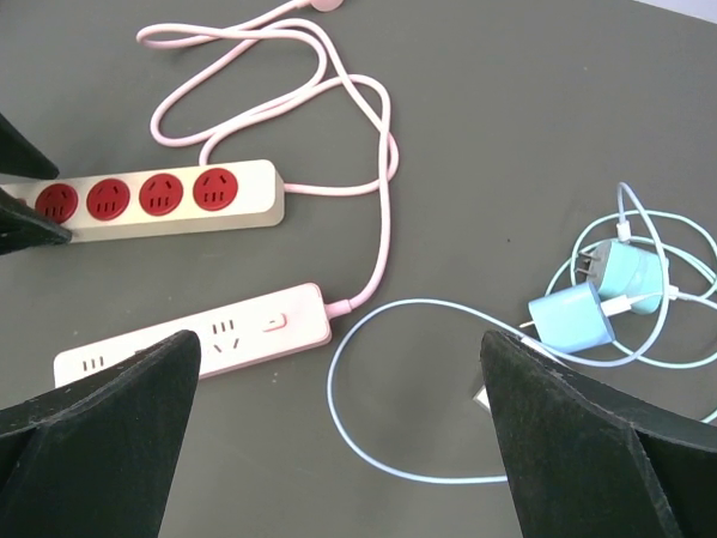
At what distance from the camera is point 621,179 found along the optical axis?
386 mm

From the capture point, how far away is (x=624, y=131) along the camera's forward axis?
1.317ft

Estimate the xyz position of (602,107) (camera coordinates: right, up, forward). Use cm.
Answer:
(21.3, 14.1, 41.1)

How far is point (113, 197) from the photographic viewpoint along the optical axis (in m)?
0.37

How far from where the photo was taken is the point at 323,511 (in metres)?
0.32

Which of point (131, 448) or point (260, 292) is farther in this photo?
point (260, 292)

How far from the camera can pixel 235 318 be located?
0.34m

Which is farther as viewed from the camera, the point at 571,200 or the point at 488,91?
the point at 488,91

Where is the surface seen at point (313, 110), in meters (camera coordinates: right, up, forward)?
(-0.042, 0.144, 0.429)

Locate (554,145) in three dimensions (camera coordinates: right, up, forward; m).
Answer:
(0.167, 0.105, 0.401)

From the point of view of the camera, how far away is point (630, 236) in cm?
36.1

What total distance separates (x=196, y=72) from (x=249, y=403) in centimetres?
32.0

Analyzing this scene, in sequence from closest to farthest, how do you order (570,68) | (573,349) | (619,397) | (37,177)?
(619,397)
(573,349)
(37,177)
(570,68)

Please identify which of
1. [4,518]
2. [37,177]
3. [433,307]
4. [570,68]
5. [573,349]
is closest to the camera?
[4,518]

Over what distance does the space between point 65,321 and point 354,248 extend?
24.4 centimetres

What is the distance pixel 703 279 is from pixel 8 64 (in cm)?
66.8

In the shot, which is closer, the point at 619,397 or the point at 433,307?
the point at 619,397

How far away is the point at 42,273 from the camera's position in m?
0.39

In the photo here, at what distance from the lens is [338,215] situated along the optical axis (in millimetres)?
392

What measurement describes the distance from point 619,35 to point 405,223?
27.5 cm

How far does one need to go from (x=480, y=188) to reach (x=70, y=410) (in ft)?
1.17

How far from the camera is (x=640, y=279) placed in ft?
1.06

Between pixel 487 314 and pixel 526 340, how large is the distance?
4.0 cm
